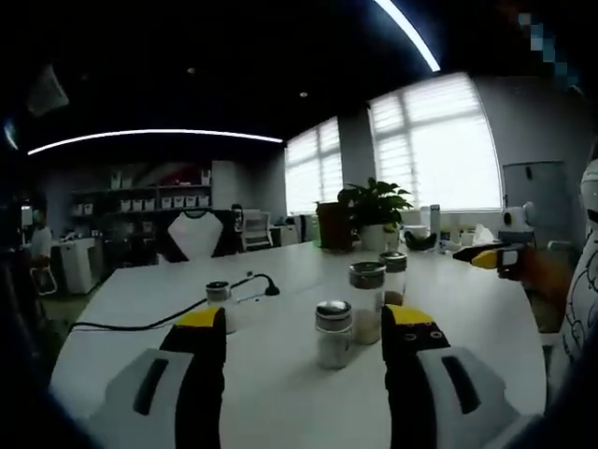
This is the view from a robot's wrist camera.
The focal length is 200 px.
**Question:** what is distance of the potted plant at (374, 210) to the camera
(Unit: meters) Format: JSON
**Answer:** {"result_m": 0.93}

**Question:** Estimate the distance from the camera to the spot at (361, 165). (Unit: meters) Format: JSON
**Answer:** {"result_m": 2.86}

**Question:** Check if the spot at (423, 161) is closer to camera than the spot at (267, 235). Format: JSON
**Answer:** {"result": true}

